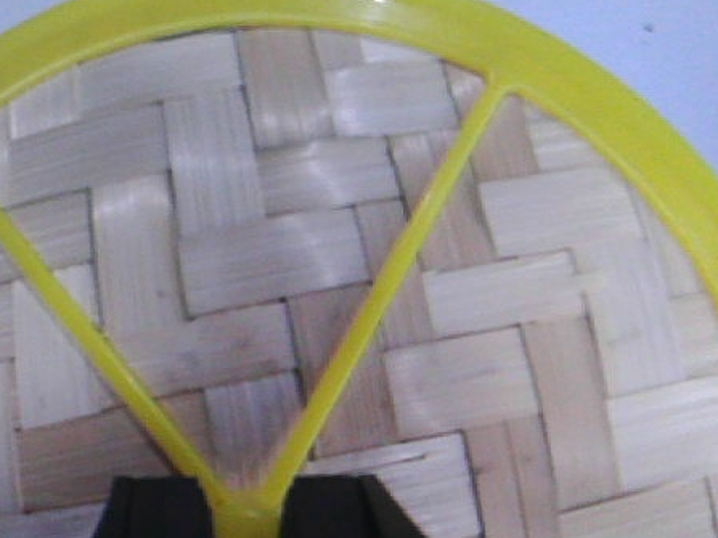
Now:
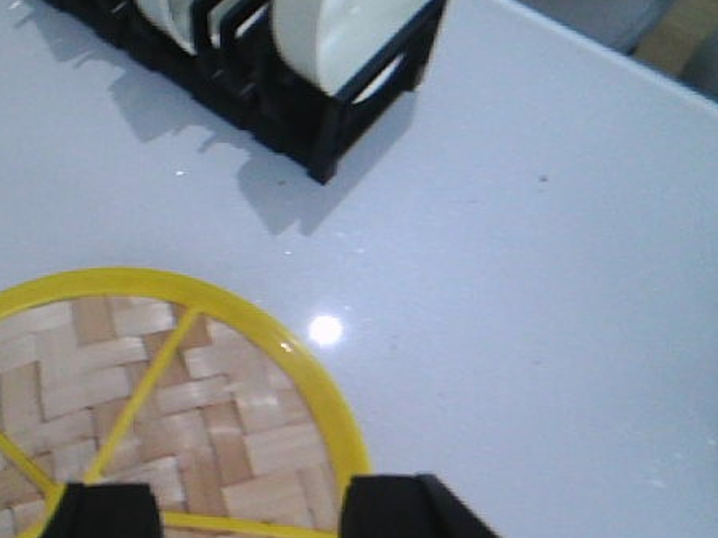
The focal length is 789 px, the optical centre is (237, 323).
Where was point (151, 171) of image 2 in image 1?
hidden
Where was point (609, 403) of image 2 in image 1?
hidden
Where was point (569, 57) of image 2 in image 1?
out of view
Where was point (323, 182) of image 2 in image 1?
hidden
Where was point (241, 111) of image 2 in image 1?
out of view
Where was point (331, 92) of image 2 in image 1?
out of view
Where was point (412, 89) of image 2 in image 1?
out of view
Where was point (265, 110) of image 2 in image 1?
out of view
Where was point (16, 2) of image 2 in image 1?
out of view
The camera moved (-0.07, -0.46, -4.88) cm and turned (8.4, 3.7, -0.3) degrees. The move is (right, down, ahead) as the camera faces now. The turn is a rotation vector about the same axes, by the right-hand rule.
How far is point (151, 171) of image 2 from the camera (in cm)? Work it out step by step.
Same point in image 1: hidden, so can't triangulate
Estimated depth ≈ 54.8 cm
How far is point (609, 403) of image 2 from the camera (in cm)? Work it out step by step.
Same point in image 1: hidden, so can't triangulate
Estimated depth ≈ 47.7 cm
